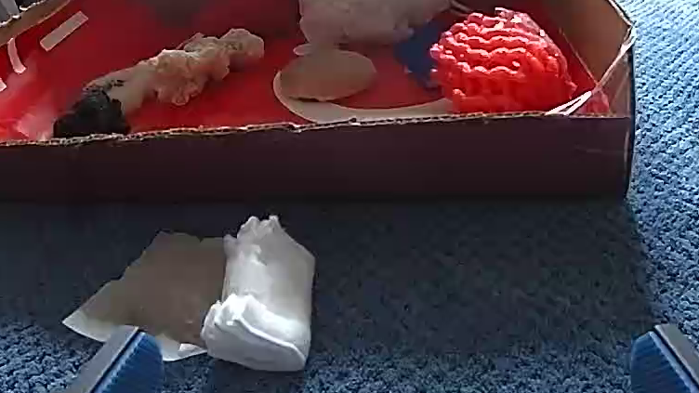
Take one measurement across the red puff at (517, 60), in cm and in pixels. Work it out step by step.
Real size ≈ 5.6 cm
Endpoints: (435, 75), (562, 53)
Size in pixels = sqrt((562 - 435)^2 + (75 - 53)^2) = 129 px
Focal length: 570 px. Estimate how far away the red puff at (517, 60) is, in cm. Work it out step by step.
Depth = focal length * real size / size in pixels = 570 * 5.6 / 129 = 24.7 cm
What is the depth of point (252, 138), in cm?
20.2
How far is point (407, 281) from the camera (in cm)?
19.0
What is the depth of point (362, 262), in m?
0.200
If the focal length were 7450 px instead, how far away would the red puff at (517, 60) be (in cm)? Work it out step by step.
Depth = focal length * real size / size in pixels = 7450 * 5.6 / 129 = 323.4 cm
